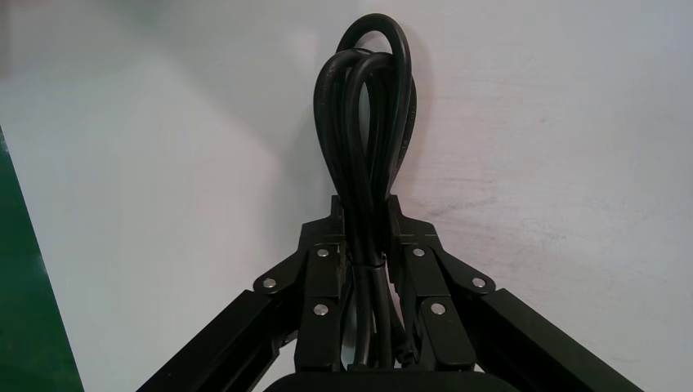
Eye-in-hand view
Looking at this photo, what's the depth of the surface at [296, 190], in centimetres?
18.1
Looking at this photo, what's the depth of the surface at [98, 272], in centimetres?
25.5
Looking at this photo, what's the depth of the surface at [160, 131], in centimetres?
20.0
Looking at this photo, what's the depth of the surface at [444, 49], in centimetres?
14.1
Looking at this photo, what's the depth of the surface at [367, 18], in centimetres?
13.9
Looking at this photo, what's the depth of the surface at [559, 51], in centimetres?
12.9
